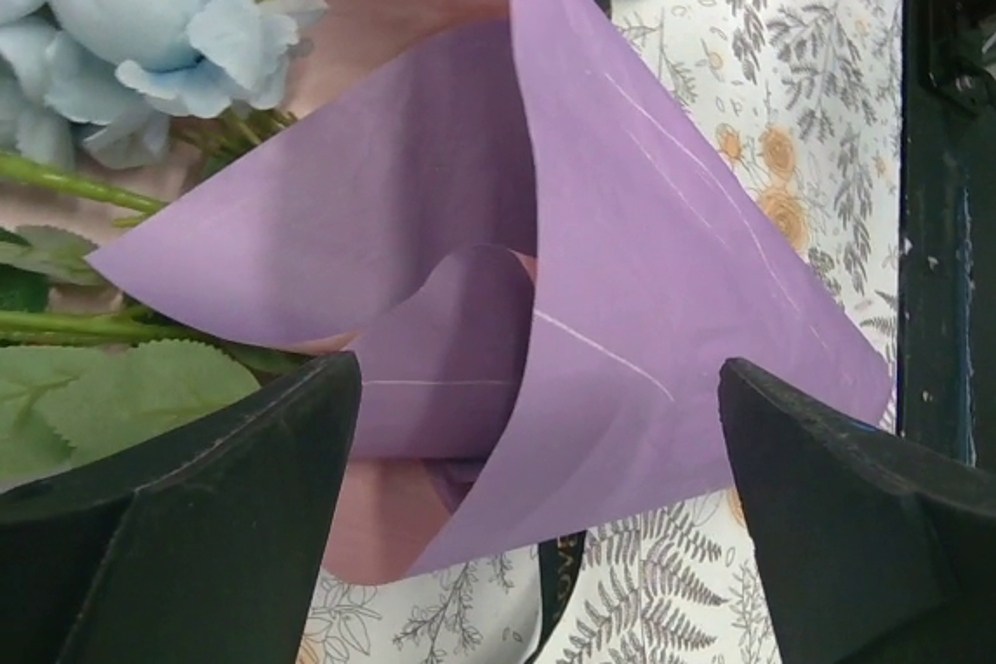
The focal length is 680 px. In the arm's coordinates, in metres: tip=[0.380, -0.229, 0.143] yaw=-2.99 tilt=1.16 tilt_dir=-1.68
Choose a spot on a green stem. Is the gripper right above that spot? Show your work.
Green stem: pixel (47, 178)
Where the gripper would land: (534, 372)
Offset right in the picture ≈ -0.106 m
Offset up in the picture ≈ 0.056 m
Picture right, in the arm's axes = (cos(yaw), sin(yaw)) = (cos(-2.99), sin(-2.99)) = (-0.989, -0.151)
Picture up, in the arm's axes = (-sin(yaw), cos(yaw)) = (0.151, -0.989)
Move = offset right × picture right + offset up × picture up = -0.106 × (-0.989, -0.151) + 0.056 × (0.151, -0.989) = (0.113, -0.039) m
New position = tip + move = (0.380, -0.229) + (0.113, -0.039) = (0.493, -0.268) m
Length of the move = √(0.113² + (-0.039)²) = 0.120 m
Lined up (within 0.02 m)? 0.120 ≥ 0.02, so no
